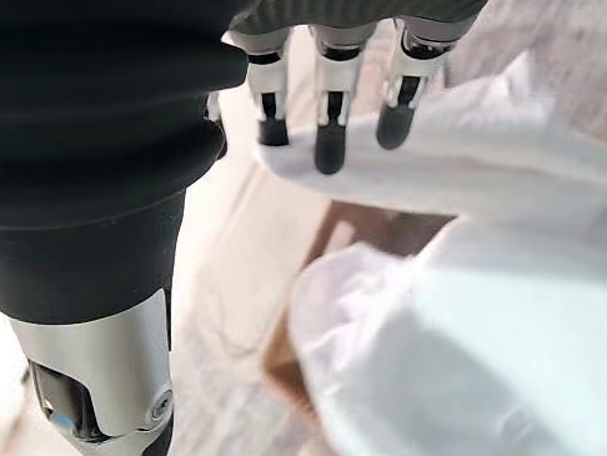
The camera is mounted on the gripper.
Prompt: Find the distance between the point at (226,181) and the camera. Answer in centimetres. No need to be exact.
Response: In camera coordinates, the point at (226,181) has a depth of 105 centimetres.

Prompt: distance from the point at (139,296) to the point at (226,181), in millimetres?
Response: The distance separating the point at (139,296) and the point at (226,181) is roughly 980 millimetres.

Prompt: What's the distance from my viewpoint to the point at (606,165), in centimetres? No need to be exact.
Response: Measured from the camera, the point at (606,165) is 20 centimetres away.

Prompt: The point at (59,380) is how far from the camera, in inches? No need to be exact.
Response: The distance from the camera to the point at (59,380) is 4 inches.

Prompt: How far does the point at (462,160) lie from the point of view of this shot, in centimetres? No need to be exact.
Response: The point at (462,160) sits 19 centimetres from the camera.

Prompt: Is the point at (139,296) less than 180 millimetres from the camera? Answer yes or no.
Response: Yes.

